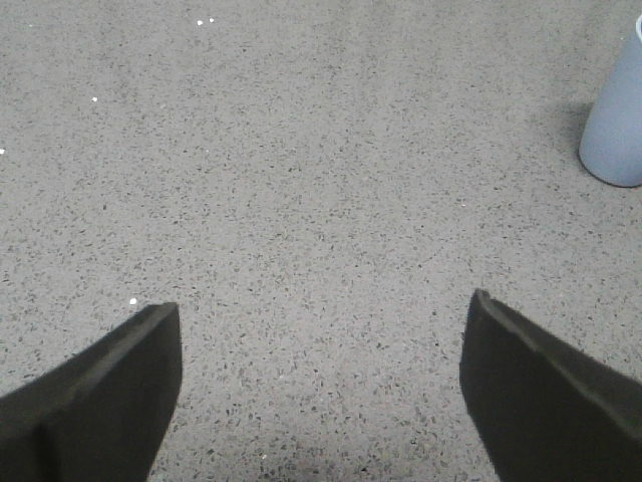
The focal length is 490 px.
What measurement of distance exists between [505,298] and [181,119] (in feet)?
0.872

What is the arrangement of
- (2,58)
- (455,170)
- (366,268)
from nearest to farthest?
(366,268) → (455,170) → (2,58)

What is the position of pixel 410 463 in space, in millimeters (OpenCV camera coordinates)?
(44, 120, 244)

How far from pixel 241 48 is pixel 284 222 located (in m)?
0.198

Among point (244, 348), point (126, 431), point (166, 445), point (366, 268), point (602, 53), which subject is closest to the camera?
point (126, 431)

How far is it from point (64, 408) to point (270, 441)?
0.197 meters

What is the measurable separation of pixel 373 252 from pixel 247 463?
5.61 inches

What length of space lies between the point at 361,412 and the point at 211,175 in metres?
0.189

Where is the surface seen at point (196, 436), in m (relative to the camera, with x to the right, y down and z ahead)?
(-0.062, 0.107, 0.245)

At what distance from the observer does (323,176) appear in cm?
35.5

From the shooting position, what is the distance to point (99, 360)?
82 millimetres

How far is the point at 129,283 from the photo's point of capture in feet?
0.962

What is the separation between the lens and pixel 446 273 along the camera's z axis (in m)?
0.311

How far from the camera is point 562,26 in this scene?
49.9 centimetres

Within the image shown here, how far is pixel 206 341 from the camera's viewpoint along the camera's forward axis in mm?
274

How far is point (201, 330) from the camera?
0.911 feet

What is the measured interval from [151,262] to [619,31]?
50.0 centimetres

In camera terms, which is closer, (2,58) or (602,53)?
(2,58)

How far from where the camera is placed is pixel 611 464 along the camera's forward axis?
2.61 inches

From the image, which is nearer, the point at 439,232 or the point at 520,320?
the point at 520,320

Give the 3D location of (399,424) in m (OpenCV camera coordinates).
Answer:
(0.040, 0.106, 0.254)

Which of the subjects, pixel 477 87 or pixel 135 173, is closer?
pixel 135 173

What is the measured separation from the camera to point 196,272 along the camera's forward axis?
0.985 ft
